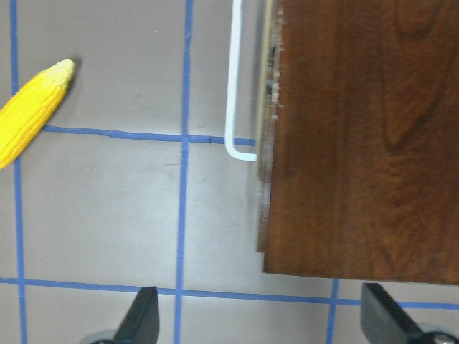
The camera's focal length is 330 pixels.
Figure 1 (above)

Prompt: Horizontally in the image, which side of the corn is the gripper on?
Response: right

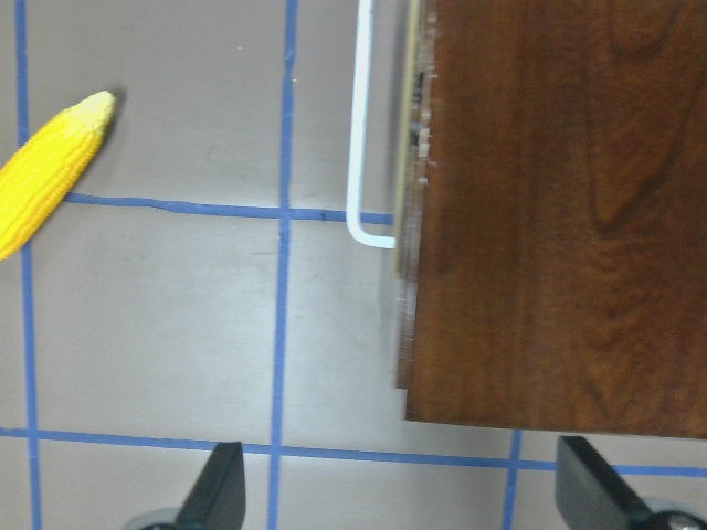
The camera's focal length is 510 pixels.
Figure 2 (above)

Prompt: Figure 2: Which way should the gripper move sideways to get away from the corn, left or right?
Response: right

